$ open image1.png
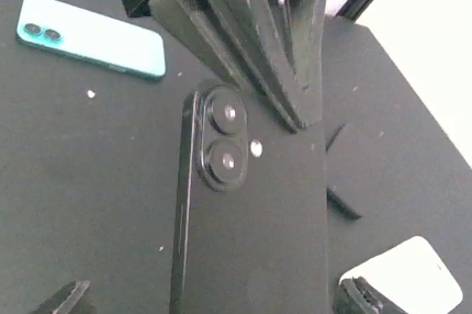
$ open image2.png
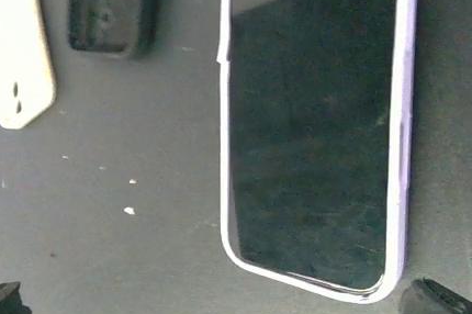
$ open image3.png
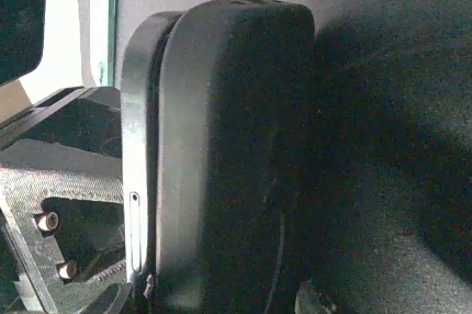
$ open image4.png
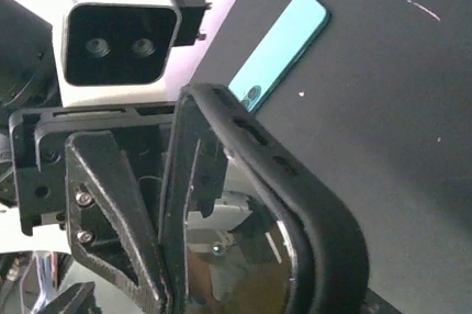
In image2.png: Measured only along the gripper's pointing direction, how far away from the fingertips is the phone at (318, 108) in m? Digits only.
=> 0.078
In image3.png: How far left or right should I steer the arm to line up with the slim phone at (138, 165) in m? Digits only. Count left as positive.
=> 0.017
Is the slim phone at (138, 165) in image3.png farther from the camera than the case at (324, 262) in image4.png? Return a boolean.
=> True
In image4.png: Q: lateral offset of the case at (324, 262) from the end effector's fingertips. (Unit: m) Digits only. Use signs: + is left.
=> -0.017
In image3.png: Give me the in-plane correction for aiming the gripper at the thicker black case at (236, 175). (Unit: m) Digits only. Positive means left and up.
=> (-0.004, 0.031)
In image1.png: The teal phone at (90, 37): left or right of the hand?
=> left
